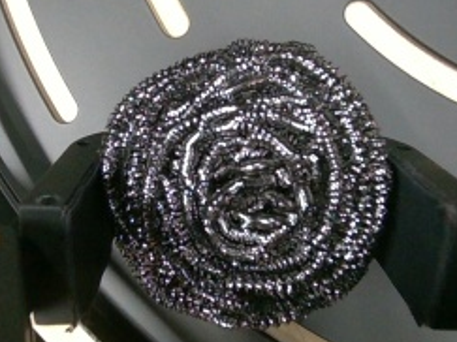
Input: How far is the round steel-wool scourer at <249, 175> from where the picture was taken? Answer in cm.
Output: Approx. 6.3 centimeters
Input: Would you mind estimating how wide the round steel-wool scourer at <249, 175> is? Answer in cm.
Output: Approx. 4.7 centimeters
